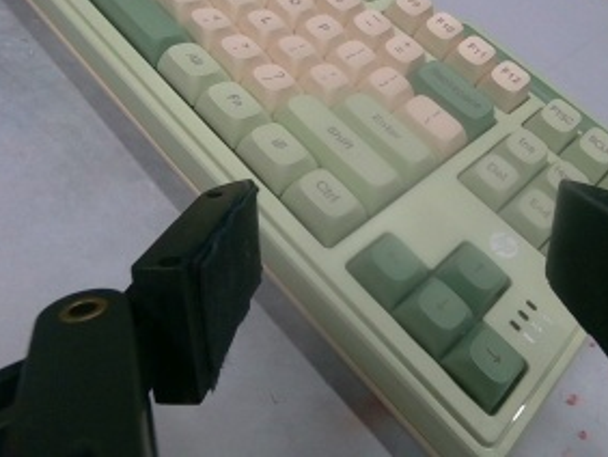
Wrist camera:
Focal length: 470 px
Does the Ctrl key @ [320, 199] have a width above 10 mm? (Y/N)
Y

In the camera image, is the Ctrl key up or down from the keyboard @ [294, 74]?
down

